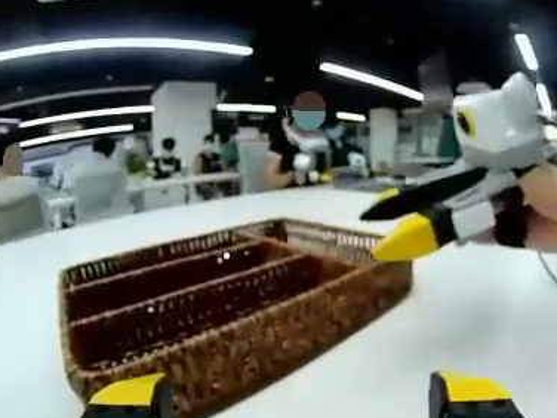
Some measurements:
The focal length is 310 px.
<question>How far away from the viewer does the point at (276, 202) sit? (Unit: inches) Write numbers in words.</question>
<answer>Forty-one inches.</answer>
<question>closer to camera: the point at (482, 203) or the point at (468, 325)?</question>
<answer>The point at (482, 203).</answer>
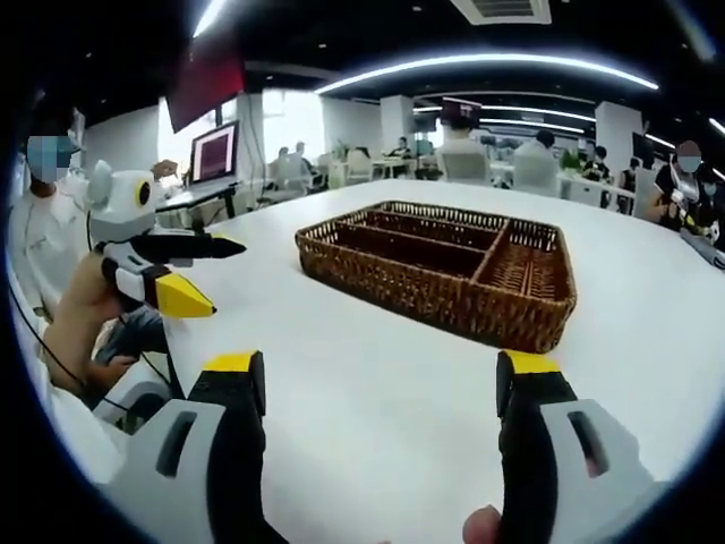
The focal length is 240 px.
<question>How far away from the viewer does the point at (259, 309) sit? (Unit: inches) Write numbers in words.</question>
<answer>Ten inches.</answer>
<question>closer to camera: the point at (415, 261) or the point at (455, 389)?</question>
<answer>The point at (455, 389).</answer>
